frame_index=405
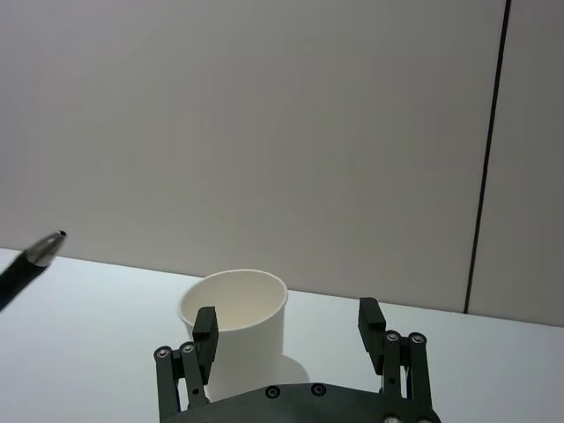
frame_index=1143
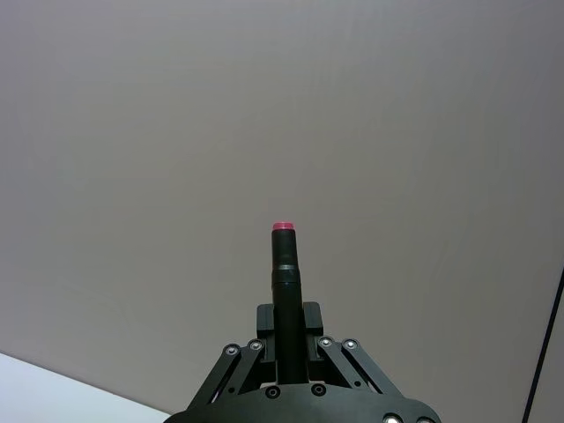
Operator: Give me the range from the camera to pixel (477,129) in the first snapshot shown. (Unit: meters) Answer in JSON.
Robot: {"answer_m": 0.354}
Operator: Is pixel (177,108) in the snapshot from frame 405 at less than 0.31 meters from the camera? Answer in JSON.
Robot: {"answer": false}
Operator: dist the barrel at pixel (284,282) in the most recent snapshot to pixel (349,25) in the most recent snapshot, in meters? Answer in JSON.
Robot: {"answer_m": 0.280}
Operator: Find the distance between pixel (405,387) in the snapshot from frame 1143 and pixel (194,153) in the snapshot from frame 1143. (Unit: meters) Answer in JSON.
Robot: {"answer_m": 0.315}
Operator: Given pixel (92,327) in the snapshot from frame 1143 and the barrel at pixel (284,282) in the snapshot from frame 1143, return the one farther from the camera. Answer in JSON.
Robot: {"answer": "pixel (92,327) in the snapshot from frame 1143"}
